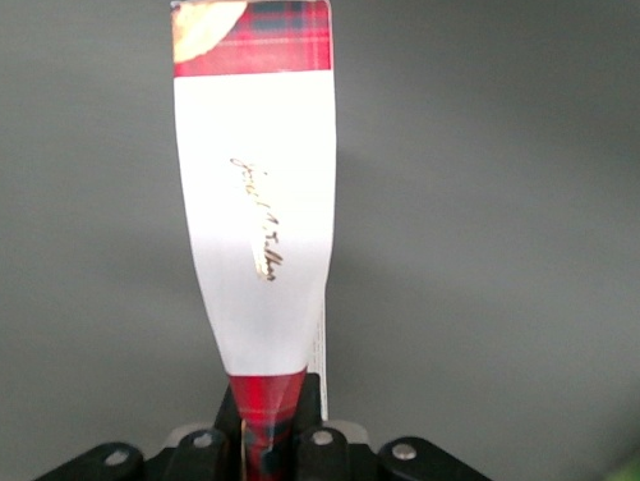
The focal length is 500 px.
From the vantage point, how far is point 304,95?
123mm

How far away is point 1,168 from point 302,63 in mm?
218

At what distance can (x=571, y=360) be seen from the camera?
0.30 m

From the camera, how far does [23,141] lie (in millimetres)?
260

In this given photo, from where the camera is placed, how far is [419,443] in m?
0.11

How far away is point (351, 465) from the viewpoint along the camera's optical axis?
111 millimetres

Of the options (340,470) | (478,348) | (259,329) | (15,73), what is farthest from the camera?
(478,348)

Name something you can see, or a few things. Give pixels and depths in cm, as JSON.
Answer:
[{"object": "box", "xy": [258, 177], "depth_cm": 12.3}]

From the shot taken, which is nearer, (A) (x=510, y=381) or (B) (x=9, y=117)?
(B) (x=9, y=117)

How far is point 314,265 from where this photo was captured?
0.426ft

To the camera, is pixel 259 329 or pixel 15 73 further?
pixel 15 73

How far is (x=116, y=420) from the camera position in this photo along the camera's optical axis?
0.28m

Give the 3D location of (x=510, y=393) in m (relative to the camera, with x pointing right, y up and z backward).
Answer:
(0.113, -0.091, -0.299)

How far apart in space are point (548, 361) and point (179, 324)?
0.22m

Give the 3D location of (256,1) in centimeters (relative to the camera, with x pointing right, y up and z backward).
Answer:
(-1.5, 5.8, -11.8)

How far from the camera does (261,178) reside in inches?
4.85

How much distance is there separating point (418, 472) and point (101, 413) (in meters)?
0.23
